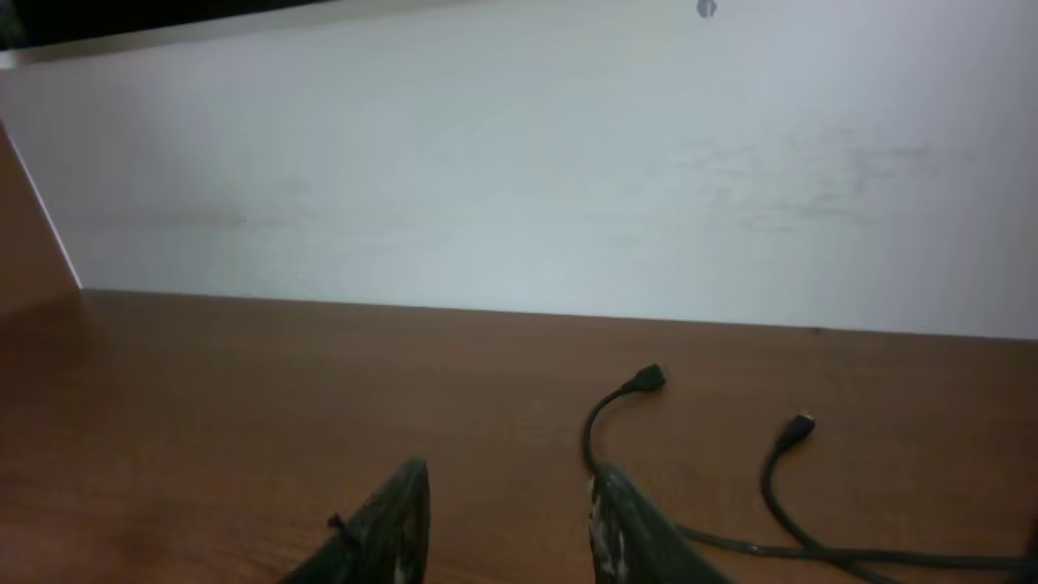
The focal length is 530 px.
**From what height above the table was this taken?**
approximately 11.3 inches

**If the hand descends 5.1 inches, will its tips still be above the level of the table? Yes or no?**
yes

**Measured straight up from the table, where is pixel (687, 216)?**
approximately 5.0 inches

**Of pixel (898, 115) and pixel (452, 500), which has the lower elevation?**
pixel (452, 500)

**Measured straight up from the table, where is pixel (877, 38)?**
approximately 11.5 inches

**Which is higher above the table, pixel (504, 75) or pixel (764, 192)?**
pixel (504, 75)

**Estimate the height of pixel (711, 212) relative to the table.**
approximately 5.1 inches

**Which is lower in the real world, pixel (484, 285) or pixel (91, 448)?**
pixel (91, 448)

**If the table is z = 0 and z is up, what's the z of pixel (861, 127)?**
approximately 8.4 inches

